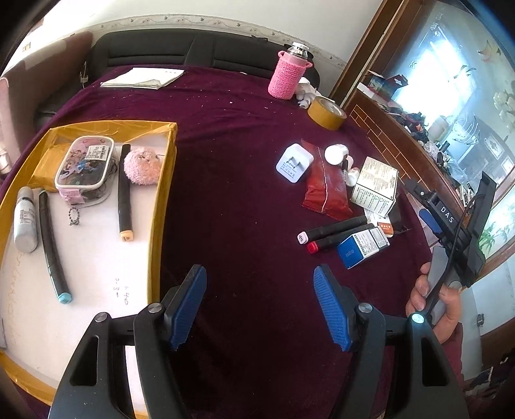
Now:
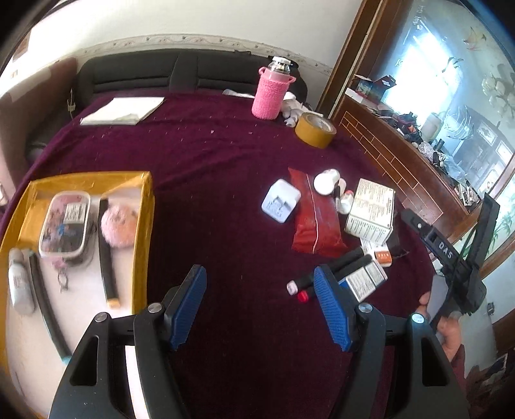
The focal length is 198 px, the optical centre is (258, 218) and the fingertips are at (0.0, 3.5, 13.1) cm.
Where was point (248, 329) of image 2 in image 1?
[261, 271]
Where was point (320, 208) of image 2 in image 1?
[329, 175]
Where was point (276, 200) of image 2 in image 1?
[290, 160]
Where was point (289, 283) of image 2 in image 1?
[300, 233]
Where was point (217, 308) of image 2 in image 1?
[231, 249]
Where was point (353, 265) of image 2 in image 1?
[359, 228]
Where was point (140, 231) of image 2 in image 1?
[164, 172]
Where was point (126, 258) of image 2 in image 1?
[146, 195]
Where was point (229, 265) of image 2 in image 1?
[244, 212]
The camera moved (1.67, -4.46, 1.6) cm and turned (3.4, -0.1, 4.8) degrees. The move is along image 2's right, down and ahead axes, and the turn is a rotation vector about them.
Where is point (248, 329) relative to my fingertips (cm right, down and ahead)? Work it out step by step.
Same point in image 1: (261, 271)
Lens distortion: too large to triangulate
Estimated depth ≈ 17.3 cm
Right of the camera ≈ -0.9 cm
Down from the camera ≈ 10.9 cm
Offset = (right, down, depth) - fingertips = (-0.9, 10.9, 17.3) - (0.0, 3.5, 13.1) = (-0.9, 7.4, 4.2) cm
Would closing now pinch that exact spot? no
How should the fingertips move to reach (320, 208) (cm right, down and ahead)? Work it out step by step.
Same point in image 1: (329, 175)
Lens distortion: too large to triangulate
Estimated depth ≈ 28.1 cm
Right of the camera ≈ 9.1 cm
Down from the camera ≈ -1.5 cm
Offset = (right, down, depth) - fingertips = (9.1, -1.5, 28.1) - (0.0, 3.5, 13.1) = (9.1, -5.0, 15.0) cm
Would closing now pinch that exact spot? no
